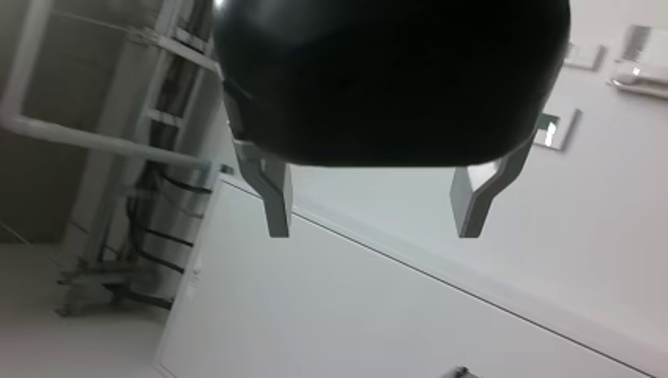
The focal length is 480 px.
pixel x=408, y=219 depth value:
4.9 ft
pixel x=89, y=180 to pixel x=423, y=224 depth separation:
2.7 ft
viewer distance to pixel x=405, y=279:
3.9 ft
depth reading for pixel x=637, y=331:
3.8 ft
